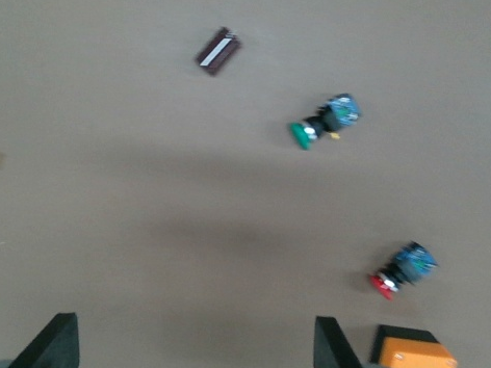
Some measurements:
To move the view from the red-capped button at pixel [403, 270] over to the green-capped button at pixel [326, 123], should the frame pan left or right?
Left.
Which side of the green-capped button at pixel [326, 123] is the inner side, facing the red-capped button at pixel [403, 270], in the image, left or right?
Right.
After mirroring the image left-to-right, on which side of the gripper, left or right, would the orange block at pixel [416, 364] sit?
Left.
From the camera's view, to sweep the orange block at pixel [416, 364] away from the gripper, do you sweep to the right?
Yes.
